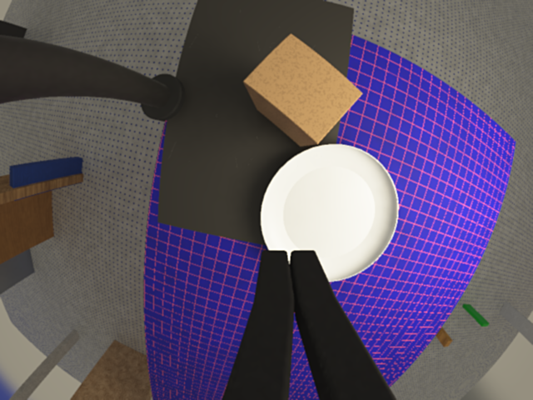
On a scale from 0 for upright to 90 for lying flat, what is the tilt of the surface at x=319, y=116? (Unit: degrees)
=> 90°
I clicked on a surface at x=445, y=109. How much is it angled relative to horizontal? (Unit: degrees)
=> 0°
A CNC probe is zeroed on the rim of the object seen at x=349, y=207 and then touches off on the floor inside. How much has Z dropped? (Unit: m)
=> 0.027m
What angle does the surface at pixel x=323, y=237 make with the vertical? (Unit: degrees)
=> 90°
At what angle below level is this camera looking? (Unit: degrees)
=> 77°
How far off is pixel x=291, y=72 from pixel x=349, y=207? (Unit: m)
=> 0.274m
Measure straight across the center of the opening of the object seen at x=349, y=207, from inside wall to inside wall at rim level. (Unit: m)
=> 0.250m
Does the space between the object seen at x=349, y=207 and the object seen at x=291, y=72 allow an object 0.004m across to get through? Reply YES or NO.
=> YES
